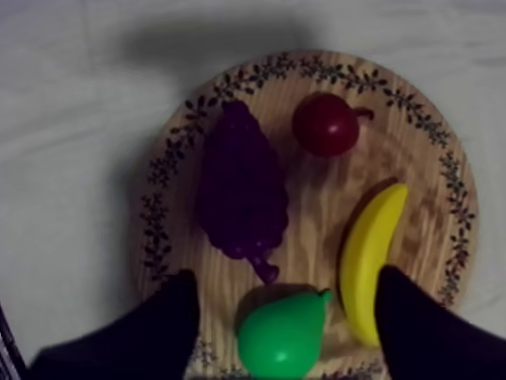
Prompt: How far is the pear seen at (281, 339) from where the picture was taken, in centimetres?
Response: 26.4 cm

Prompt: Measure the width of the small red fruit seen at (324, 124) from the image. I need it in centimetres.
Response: 5.4 cm

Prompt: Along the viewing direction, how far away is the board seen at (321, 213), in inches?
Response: 12.6 in

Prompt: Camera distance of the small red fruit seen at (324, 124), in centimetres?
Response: 28.2 cm

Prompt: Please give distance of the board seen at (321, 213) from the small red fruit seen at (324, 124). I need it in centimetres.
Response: 7.7 cm

